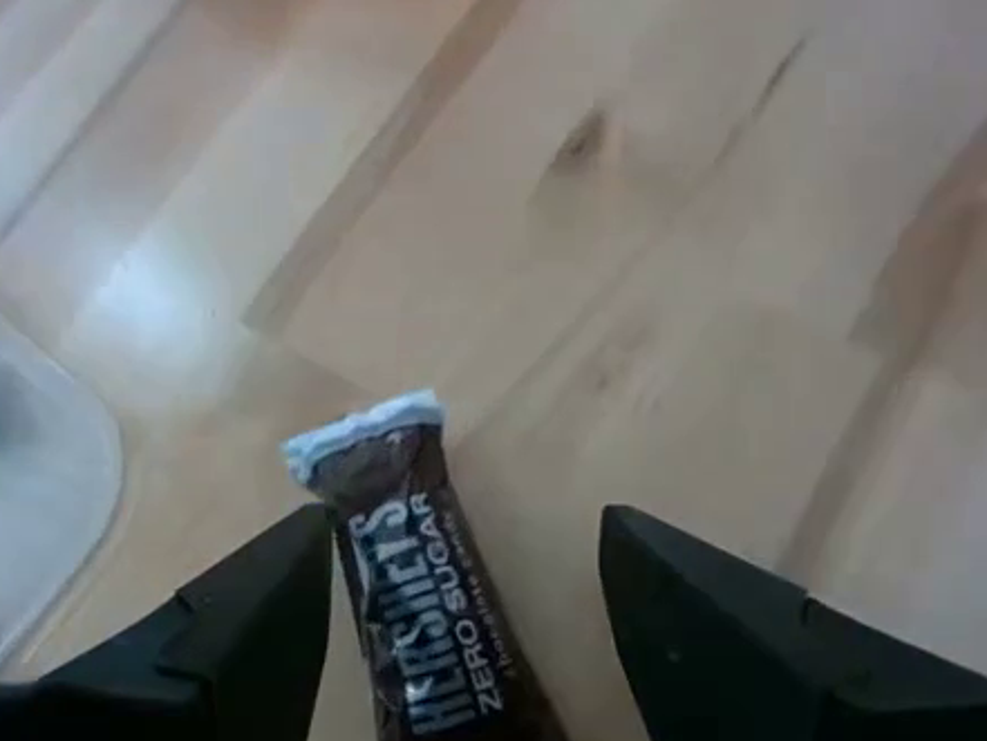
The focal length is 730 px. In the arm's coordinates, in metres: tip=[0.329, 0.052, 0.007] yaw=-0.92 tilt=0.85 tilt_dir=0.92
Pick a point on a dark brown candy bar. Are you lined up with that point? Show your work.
Dark brown candy bar: pixel (468, 728)
Where the gripper would land if lowered vertically: (472, 541)
Offset right in the image ≈ -0.003 m
Offset up in the image ≈ -0.027 m
Image right, in the arm's axes = (cos(yaw), sin(yaw)) = (cos(-0.92), sin(-0.92)) = (0.606, -0.796)
Image up, in the arm's axes = (-sin(yaw), cos(yaw)) = (0.796, 0.606)
Move = offset right × image right + offset up × image up = -0.003 × (0.606, -0.796) + (-0.027) × (0.796, 0.606) = (-0.023, -0.014) m
Goal = tip + move = (0.329, 0.052) + (-0.023, -0.014) = (0.306, 0.038) m
Length of the move = √((-0.023)² + (-0.014)²) = 0.027 m
Lined up (within 0.02 m)? 0.027 ≥ 0.02, so no
